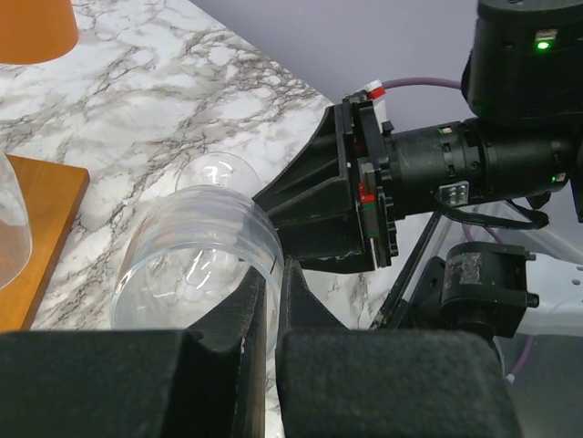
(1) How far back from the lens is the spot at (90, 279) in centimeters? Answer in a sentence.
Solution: Relative to the camera, the spot at (90, 279) sits at a depth of 35.6 centimeters.
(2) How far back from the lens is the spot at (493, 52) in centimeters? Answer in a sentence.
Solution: Relative to the camera, the spot at (493, 52) sits at a depth of 16.7 centimeters.
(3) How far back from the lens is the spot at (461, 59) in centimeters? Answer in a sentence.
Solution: Relative to the camera, the spot at (461, 59) sits at a depth of 50.7 centimeters.
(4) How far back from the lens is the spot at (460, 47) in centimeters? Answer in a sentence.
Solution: Relative to the camera, the spot at (460, 47) sits at a depth of 49.9 centimeters.
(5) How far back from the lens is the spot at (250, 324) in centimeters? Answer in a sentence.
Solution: Relative to the camera, the spot at (250, 324) sits at a depth of 8.2 centimeters.
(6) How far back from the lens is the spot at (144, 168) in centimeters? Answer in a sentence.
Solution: Relative to the camera, the spot at (144, 168) sits at a depth of 44.1 centimeters.
